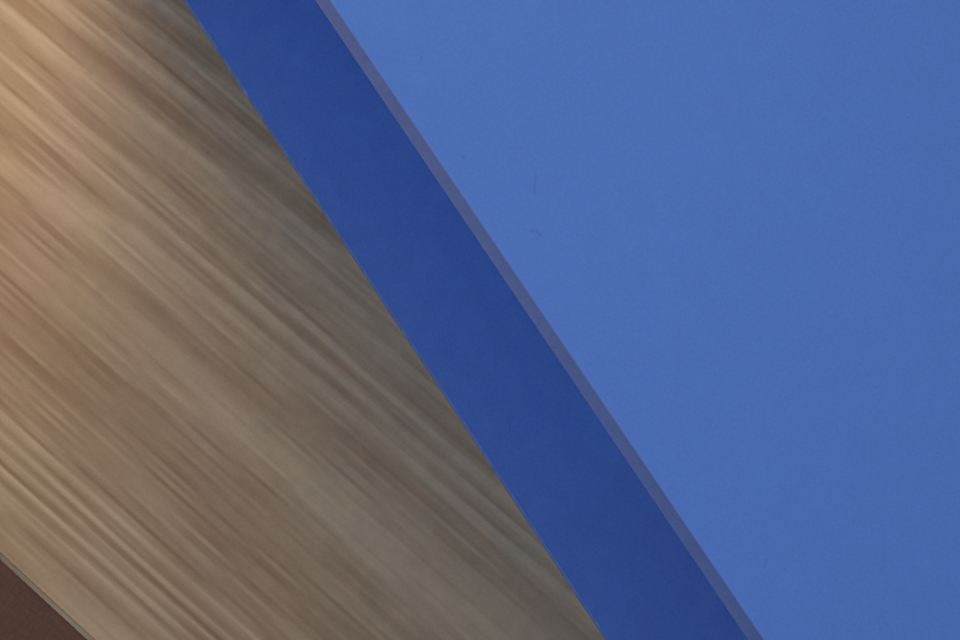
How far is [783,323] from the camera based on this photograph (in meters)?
0.278

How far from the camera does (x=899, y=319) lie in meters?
0.278

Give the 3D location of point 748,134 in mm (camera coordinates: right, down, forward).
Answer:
(43, -30, 284)

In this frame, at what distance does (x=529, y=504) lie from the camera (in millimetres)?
538

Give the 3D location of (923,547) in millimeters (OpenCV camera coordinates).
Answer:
(68, 35, 270)

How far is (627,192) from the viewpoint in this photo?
0.282 m

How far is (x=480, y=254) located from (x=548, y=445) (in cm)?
6.4

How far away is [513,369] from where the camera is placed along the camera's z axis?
1.792 ft

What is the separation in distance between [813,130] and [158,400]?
32.1 centimetres

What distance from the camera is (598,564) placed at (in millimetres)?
534

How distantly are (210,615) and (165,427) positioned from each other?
61mm

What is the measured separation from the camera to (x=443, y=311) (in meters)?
0.550

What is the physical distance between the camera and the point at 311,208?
1.876ft

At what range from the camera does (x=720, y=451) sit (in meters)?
0.273

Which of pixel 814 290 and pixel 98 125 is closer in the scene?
pixel 814 290

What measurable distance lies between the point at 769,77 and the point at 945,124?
0.096 feet

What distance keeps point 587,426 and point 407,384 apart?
6.0 centimetres

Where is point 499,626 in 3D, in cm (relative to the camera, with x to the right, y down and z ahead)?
(0.6, 9.5, 54.4)

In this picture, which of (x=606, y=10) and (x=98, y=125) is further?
(x=98, y=125)

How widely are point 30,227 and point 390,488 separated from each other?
0.477ft

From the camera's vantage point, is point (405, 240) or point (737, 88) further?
point (405, 240)
